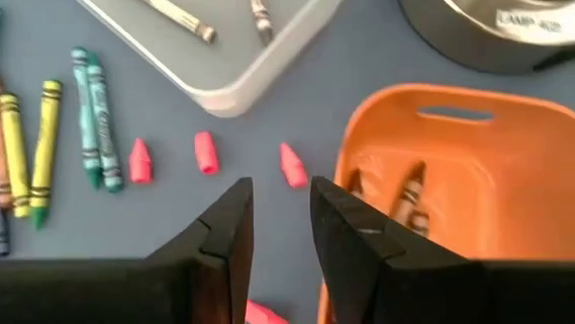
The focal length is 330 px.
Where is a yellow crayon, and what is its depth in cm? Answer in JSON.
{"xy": [10, 109], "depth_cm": 20.3}
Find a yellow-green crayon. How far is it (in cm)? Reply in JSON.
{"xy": [51, 97], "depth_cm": 20.3}
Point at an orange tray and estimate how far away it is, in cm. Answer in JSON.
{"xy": [497, 197], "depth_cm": 17.2}
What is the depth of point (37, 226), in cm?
19.0
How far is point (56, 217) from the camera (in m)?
0.192
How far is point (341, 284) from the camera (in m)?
0.079
